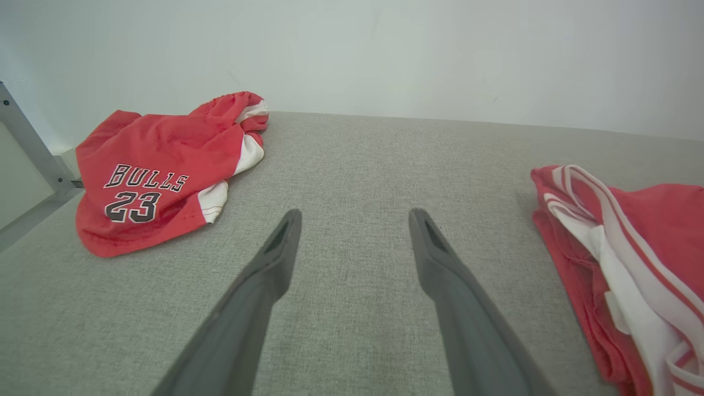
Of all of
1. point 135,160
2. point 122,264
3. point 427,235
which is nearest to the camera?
point 427,235

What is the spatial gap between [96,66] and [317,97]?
0.530 m

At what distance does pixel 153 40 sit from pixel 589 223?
2.612 ft

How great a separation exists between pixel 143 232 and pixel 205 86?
519mm

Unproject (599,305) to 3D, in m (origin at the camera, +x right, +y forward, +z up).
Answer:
(0.154, 0.158, -0.060)

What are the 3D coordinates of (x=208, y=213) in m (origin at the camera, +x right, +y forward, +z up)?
(-0.120, 0.222, -0.003)

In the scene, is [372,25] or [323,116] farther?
[372,25]

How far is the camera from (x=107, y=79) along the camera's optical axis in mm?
605

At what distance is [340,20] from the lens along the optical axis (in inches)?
19.85

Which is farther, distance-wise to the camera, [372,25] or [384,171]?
[372,25]

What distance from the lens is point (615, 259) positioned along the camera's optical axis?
156 millimetres

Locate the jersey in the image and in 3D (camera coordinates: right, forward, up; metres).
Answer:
(160, 170), at (-0.180, 0.245, 0.037)

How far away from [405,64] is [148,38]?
1.814ft

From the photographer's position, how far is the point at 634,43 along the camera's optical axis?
475mm

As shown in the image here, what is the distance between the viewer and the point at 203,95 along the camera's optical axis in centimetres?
61.2

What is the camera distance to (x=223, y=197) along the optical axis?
0.242m

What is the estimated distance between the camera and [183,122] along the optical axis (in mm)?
270

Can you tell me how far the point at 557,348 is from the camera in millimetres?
153
